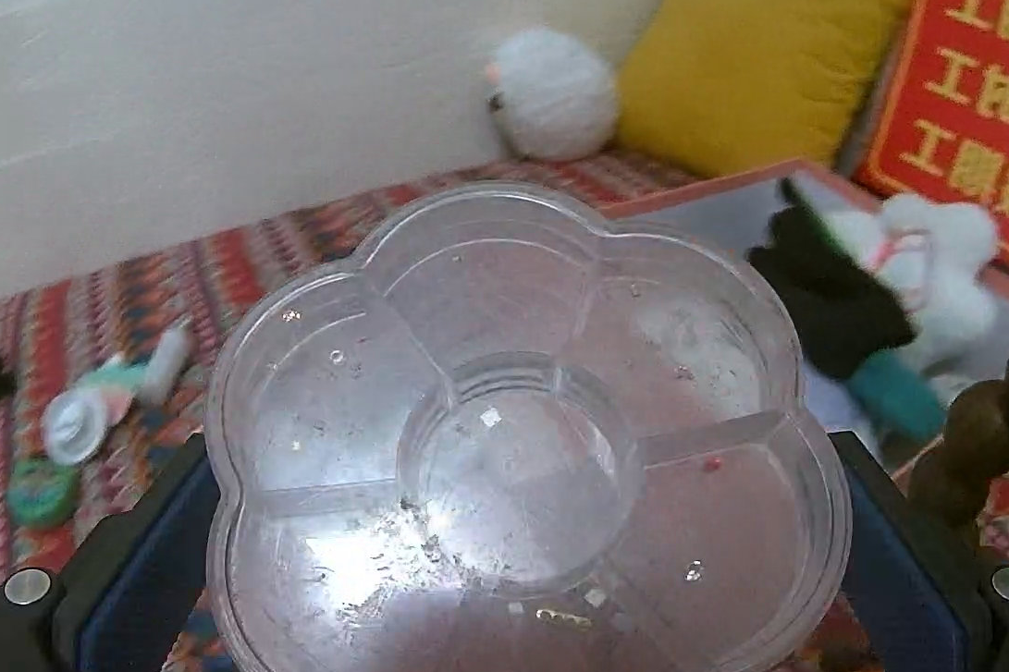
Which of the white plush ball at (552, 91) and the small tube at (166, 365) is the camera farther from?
The white plush ball, I'd say.
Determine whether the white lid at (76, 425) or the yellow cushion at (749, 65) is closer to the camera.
It's the white lid.
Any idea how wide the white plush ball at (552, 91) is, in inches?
The white plush ball at (552, 91): about 6.6 in.
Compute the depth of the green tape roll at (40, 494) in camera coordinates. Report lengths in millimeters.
Around 374 mm.
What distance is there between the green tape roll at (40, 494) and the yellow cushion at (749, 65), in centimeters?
88.6 cm
